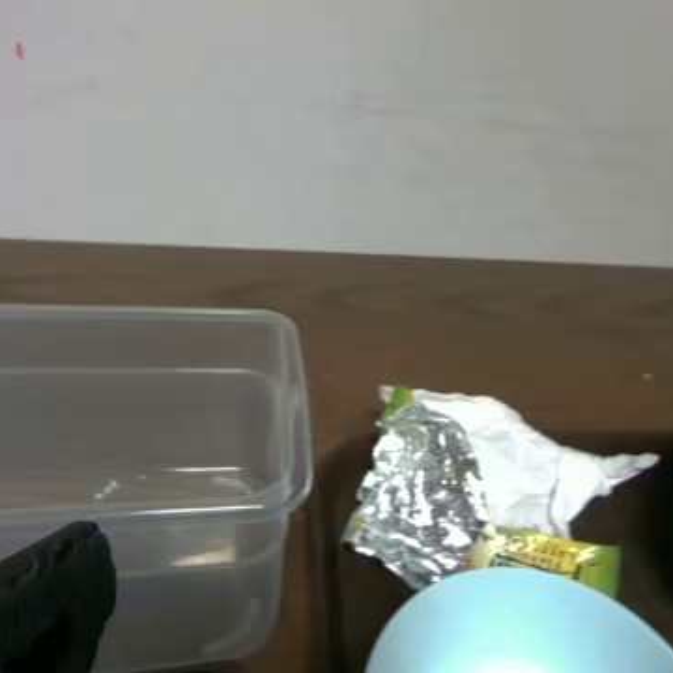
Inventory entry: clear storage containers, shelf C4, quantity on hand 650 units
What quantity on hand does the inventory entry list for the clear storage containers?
The entry lists 650 units on hand.
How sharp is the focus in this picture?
Slightly soft and blurry
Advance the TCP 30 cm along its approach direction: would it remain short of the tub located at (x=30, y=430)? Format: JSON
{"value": false}
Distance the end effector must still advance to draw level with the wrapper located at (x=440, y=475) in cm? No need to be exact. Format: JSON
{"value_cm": 18}
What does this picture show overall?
A clear plastic container sits on a dark wooden surface to the left of some crumpled foil, white paper, a yellow-green wrapper and a pale blue rounded object, with a pale wall behind and a black gripper part at the lower left.
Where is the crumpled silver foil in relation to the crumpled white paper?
The foil is next to the white paper, on its left side.
